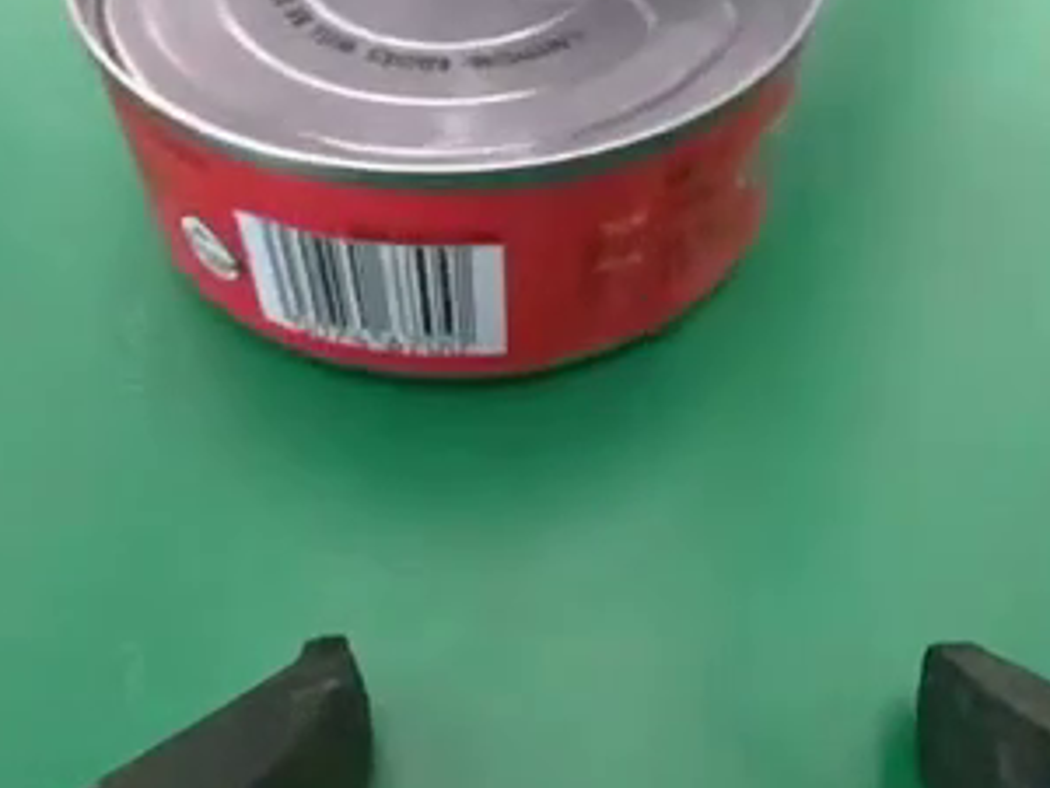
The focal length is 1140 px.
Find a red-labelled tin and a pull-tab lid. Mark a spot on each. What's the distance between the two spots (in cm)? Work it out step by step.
Red-labelled tin: pixel (446, 50), depth ≈ 11.3 cm
Pull-tab lid: pixel (390, 12), depth ≈ 11.6 cm
Gap in the image plane ≈ 0.8 cm
Depth gap = 11.6 - 11.3 = 0.3 cm
Total distance = sqrt(gap in the image plane^2 + depth gap^2) = sqrt(0.8^2 + 0.3^2) = 0.9 cm
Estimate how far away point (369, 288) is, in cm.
11.8
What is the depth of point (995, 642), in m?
0.117
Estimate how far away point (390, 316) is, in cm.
12.1
